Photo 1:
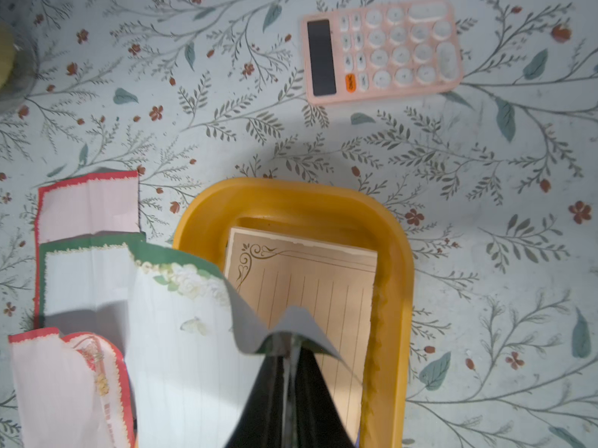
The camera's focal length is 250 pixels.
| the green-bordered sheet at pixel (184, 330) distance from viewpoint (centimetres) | 11 |
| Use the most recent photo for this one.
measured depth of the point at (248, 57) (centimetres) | 27 |
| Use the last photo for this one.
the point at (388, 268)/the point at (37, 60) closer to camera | point at (388, 268) |
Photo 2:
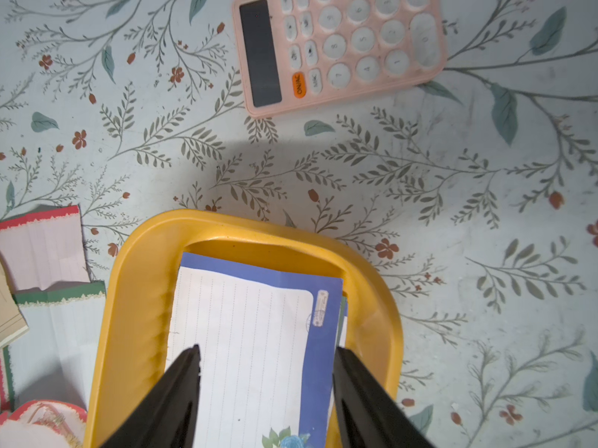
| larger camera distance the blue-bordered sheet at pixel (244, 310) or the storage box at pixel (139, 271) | blue-bordered sheet |
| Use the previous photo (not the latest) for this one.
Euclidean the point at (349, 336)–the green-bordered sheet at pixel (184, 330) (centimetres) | 14 |
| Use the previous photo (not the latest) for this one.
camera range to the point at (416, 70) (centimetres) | 23 |
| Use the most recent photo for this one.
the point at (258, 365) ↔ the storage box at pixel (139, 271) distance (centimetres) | 11 |
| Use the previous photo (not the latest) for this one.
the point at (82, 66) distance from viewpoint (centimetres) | 29 |
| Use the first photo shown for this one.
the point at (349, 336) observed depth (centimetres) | 21 |
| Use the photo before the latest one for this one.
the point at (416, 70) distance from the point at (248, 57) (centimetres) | 17 |
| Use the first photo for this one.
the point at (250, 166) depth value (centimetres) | 25 |
